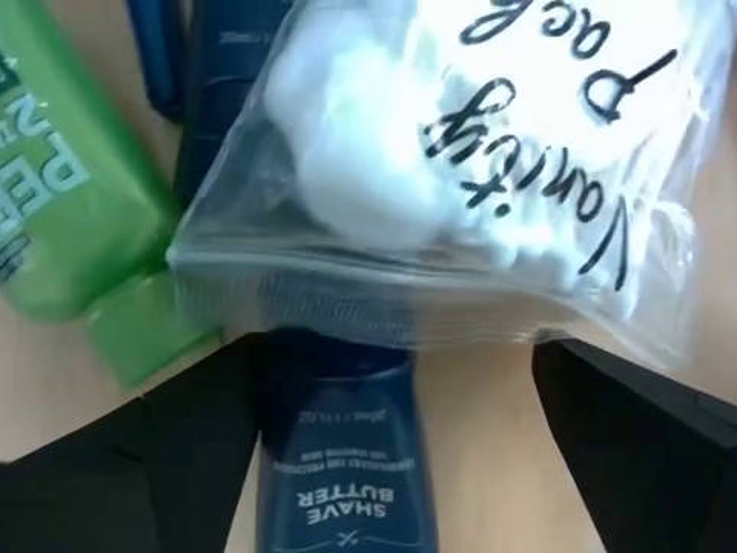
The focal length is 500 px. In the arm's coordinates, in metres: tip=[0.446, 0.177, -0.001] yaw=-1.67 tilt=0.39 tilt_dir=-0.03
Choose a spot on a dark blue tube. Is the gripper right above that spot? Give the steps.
Dark blue tube: pixel (337, 453)
Going straight down, the gripper lands at: (413, 359)
Gap right in the image ≈ -0.015 m
Gap up in the image ≈ -0.013 m
Image right, in the arm's axes = (cos(yaw), sin(yaw)) = (cos(-1.67), sin(-1.67)) = (-0.099, -0.995)
Image up, in the arm's axes = (-sin(yaw), cos(yaw)) = (0.995, -0.099)
Move = gap right × image right + gap up × image up = -0.015 × (-0.099, -0.995) + (-0.013) × (0.995, -0.099) = (-0.011, 0.016) m
New position = tip + move = (0.446, 0.177) + (-0.011, 0.016) = (0.435, 0.193) m
Distance to move = √((-0.011)² + 0.016²) = 0.019 m
Lined up (within 0.02 m)? 0.019 < 0.02, so yes
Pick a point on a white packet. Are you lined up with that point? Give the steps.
White packet: pixel (490, 169)
Going straight down, the gripper lands at: (413, 359)
Gap right in the image ≈ 0.009 m
Gap up in the image ≈ 0.033 m
Image right, in the arm's axes = (cos(yaw), sin(yaw)) = (cos(-1.67), sin(-1.67)) = (-0.099, -0.995)
Image up, in the arm's axes = (-sin(yaw), cos(yaw)) = (0.995, -0.099)
Move = gap right × image right + gap up × image up = 0.009 × (-0.099, -0.995) + 0.033 × (0.995, -0.099) = (0.032, -0.012) m
New position = tip + move = (0.446, 0.177) + (0.032, -0.012) = (0.478, 0.165) m
Distance to move = √(0.032² + (-0.012)²) = 0.034 m
Lined up (within 0.02 m)? 0.034 ≥ 0.02, so no
